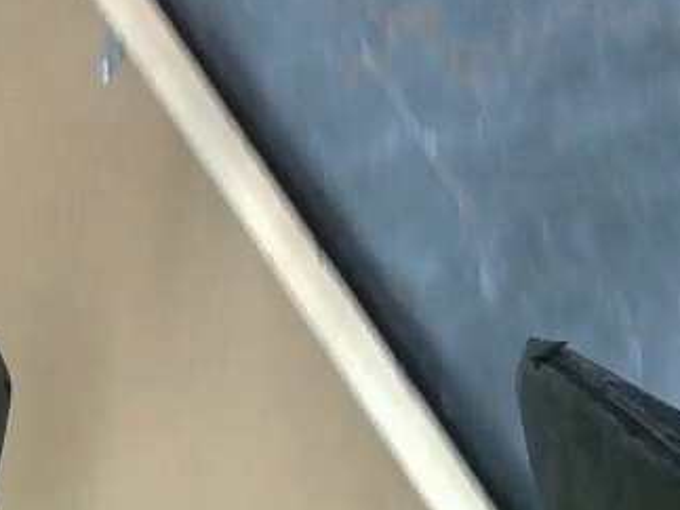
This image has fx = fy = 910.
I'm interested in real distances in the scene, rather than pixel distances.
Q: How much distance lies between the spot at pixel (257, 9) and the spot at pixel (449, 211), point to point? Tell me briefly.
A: Roughly 88 millimeters.
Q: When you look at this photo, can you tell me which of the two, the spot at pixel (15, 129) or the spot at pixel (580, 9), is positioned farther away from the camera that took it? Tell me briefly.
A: The more distant is the spot at pixel (15, 129).
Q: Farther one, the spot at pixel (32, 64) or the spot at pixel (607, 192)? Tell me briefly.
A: I think the spot at pixel (32, 64).
